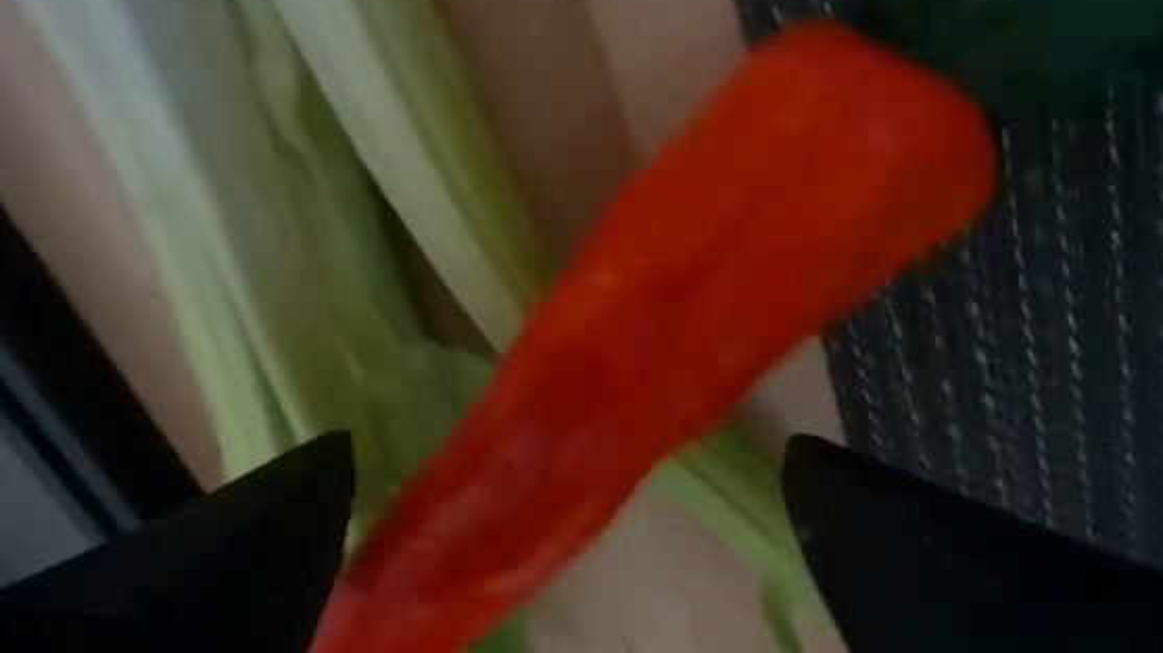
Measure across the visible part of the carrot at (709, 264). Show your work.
Actual span ~ 10.0 cm
Endpoints: (340, 578), (936, 73)
Span in the image = sqrt((936 - 340)**2 + (578 - 73)**2) = 781 px
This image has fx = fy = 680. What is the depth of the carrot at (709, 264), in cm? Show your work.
Distance from the camera = focal length * actual span / span in the image = 680 * 10.0 / 781 = 8.7 cm
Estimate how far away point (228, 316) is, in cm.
12.4
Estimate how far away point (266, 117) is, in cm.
11.1
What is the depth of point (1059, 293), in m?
0.114
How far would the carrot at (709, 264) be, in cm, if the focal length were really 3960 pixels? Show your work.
Distance from the camera = focal length * actual span / span in the image = 3960 * 10.0 / 781 = 50.7 cm
